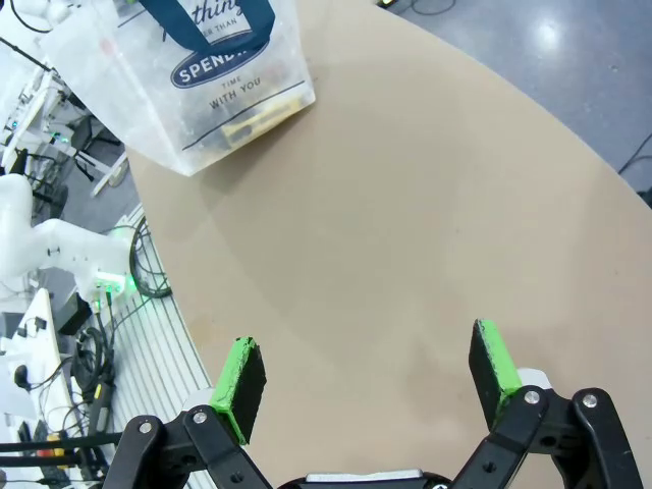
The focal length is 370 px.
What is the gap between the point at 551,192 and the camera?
1.289 feet

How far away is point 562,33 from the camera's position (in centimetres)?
140.8

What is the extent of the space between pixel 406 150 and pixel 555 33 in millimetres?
1721

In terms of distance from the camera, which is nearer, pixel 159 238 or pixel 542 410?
pixel 542 410

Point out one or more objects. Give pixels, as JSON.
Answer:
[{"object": "bag", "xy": [195, 76]}]

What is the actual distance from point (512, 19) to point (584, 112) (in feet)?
2.325

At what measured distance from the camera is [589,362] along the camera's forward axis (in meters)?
0.316

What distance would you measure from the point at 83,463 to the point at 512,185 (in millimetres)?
831

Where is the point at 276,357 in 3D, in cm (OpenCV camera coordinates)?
(-6.9, 13.3, 44.5)

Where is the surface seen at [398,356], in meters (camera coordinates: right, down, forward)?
(0.075, 0.118, 0.396)

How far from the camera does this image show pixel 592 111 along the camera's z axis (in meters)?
1.243

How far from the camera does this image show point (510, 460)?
66 millimetres

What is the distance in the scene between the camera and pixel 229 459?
0.246ft

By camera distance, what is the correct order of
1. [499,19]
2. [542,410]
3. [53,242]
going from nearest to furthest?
[542,410] < [53,242] < [499,19]

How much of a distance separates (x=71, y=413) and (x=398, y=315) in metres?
0.633

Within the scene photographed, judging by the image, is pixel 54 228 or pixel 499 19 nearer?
pixel 54 228

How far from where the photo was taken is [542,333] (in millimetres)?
347

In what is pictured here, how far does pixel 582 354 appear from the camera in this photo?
0.323 meters
